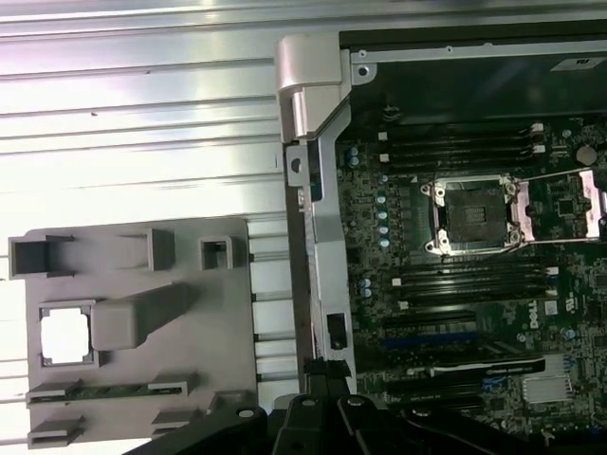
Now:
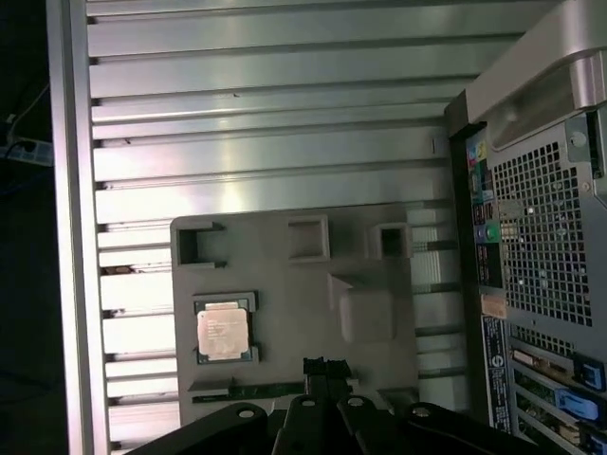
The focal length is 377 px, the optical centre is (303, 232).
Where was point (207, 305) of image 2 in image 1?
[51, 312]
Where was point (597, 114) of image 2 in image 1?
[317, 142]
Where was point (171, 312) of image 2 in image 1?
[26, 317]
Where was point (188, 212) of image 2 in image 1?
[43, 225]
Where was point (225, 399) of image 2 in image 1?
[64, 399]
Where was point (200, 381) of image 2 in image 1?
[47, 383]
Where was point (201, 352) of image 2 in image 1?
[44, 355]
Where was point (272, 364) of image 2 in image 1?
[117, 366]
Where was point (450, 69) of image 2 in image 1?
hidden
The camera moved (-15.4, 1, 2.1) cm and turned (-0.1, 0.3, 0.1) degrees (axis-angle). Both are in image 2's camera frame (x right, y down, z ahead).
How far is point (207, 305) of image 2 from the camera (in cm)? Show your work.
Match in image 1: (51, 312)
Lens distortion: small
Corrected for the turn = (51, 312) rotated by (0.1, -0.3, -0.1) degrees = (48, 312)
Disparity in x = 48 - 207 = -159 px
Pixels from centre = 48 - 303 = -255 px
Depth = (focal length * move right - pixels from centre * move ahead) / disparity = (377 * (-15.4) - (-255) * 2.1) / (-159) = (-5805.8 - (-535.5)) / (-159) = -5270.3 / (-159) = 33.1 cm
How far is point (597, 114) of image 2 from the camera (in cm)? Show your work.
Match in image 1: (317, 142)
Lens distortion: small
Corrected for the turn = (317, 142) rotated by (0.1, -0.3, -0.1) degrees = (315, 141)
Disparity in x = 315 - 597 = -282 px
Pixels from centre = 315 - 303 = 12 px
Depth = (focal length * move right - pixels from centre * move ahead) / disparity = (377 * (-15.4) - 12 * 2.1) / (-282) = (-5805.8 - 25.2) / (-282) = -5831 / (-282) = 20.7 cm
